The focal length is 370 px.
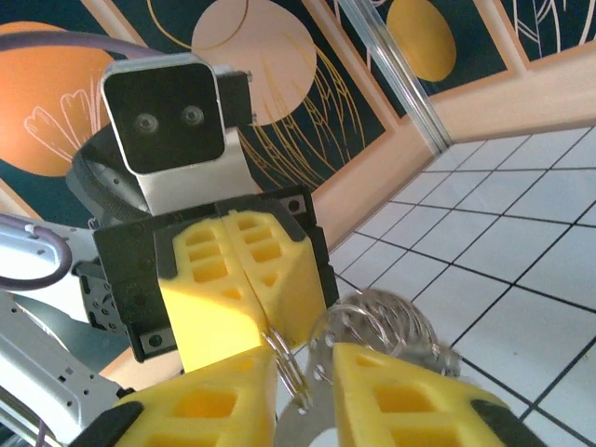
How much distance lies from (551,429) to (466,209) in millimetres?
359

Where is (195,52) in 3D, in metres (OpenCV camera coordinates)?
(-0.198, -0.338, 0.707)

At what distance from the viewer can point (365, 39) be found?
78.6 centimetres

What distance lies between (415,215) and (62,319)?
0.684 meters

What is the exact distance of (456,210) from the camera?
0.584 metres

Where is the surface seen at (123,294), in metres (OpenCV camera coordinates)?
(-0.074, 0.029, 0.156)

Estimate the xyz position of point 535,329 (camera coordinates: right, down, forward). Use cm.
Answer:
(21.8, 9.4, 33.5)

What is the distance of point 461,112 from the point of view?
2.496 feet

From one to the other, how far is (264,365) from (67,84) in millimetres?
759

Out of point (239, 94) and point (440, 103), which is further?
point (440, 103)

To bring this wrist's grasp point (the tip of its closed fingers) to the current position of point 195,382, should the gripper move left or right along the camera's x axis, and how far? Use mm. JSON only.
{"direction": "left", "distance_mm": 22}

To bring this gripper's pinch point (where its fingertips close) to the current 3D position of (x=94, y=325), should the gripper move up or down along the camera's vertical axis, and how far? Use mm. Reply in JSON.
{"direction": "down", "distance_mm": 40}

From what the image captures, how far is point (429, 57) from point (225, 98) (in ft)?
2.313

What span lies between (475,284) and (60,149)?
28.01 inches

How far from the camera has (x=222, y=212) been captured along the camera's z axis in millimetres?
150

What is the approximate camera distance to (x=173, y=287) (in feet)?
0.354

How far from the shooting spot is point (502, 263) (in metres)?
0.428

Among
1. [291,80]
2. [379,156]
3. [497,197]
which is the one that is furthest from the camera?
[379,156]

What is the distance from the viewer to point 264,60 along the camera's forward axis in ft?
2.441

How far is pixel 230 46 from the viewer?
28.49 inches

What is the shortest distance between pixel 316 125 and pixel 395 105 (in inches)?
7.72

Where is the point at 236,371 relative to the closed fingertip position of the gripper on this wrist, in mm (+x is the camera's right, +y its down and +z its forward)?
(-15, -5, -18)

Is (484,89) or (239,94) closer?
(239,94)

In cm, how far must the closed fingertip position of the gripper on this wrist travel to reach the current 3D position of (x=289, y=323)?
1.3

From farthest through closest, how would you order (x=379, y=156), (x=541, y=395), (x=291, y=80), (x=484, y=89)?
(x=379, y=156)
(x=291, y=80)
(x=484, y=89)
(x=541, y=395)

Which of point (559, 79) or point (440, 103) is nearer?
point (559, 79)

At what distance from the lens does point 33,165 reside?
2.142 feet
